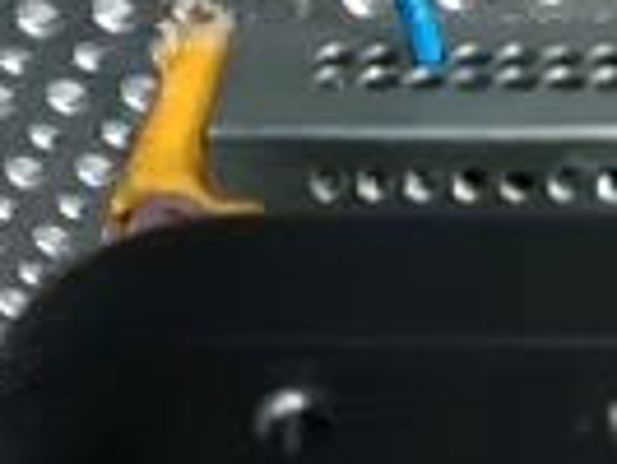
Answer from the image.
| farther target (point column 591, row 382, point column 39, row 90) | Point column 39, row 90 |
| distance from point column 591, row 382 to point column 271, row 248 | 21 mm |
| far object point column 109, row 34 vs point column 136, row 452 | Point column 109, row 34 |
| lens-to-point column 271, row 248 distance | 82 mm |
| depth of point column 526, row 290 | 78 mm |
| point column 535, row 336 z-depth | 75 mm |
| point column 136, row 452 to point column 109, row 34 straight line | 250 mm |
